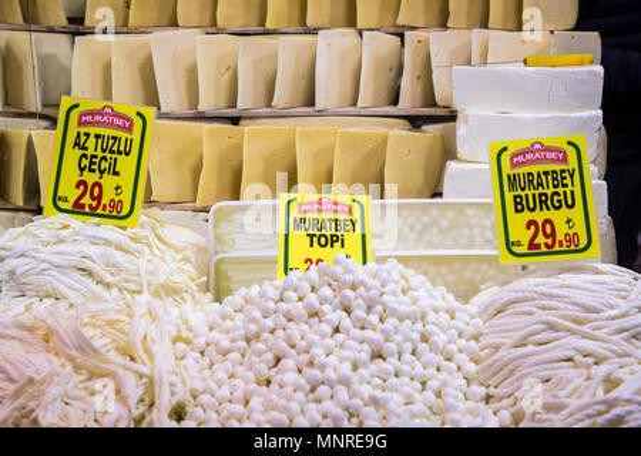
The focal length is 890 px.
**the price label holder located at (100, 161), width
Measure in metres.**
The estimated width of the price label holder located at (100, 161) is 0.109 m.

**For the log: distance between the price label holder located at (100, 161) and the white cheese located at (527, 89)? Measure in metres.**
In the real scene, the price label holder located at (100, 161) and the white cheese located at (527, 89) are separated by 0.621 m, point to point.

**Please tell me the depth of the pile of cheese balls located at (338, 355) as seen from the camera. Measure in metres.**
Looking through the camera, the pile of cheese balls located at (338, 355) is about 0.863 m away.

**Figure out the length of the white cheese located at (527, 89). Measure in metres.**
Taking its longest dimension, the white cheese located at (527, 89) measures about 0.215 m.

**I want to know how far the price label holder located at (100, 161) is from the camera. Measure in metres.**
The price label holder located at (100, 161) appears at a camera distance of 1.049 m.

